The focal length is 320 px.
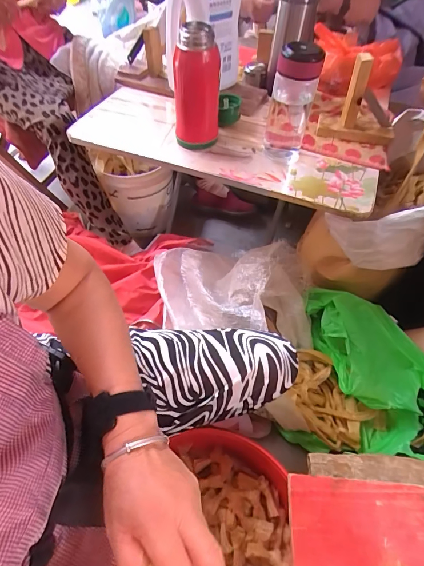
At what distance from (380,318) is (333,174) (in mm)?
329

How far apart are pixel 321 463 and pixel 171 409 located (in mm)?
190

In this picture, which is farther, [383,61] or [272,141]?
[383,61]

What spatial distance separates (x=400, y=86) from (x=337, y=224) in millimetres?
1098

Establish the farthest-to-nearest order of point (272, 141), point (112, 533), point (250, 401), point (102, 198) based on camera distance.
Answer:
point (102, 198) → point (272, 141) → point (250, 401) → point (112, 533)

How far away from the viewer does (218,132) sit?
2.186ft

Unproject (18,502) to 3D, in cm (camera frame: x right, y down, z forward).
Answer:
(-14.8, 16.7, 24.4)

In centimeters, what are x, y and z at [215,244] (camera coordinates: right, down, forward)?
(1.1, -13.1, 108.9)

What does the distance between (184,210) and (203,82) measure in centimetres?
74.7

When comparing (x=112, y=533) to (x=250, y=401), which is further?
(x=250, y=401)

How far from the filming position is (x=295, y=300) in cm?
78.7

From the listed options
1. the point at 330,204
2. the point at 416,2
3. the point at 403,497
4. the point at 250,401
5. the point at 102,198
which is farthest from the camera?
the point at 416,2

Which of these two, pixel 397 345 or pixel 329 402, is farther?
pixel 329 402

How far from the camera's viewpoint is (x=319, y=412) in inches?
31.03

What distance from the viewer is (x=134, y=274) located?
950mm

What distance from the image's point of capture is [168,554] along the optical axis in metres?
0.23

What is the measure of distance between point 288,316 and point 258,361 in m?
0.40

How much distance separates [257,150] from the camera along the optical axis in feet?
2.10

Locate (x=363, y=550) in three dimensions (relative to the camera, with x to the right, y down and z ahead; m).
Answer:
(0.150, 0.263, 0.316)

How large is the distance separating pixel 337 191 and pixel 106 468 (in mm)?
526

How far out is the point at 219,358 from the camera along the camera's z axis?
43.0 cm

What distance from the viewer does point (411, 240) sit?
0.64 metres

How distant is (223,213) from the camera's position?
4.169 feet
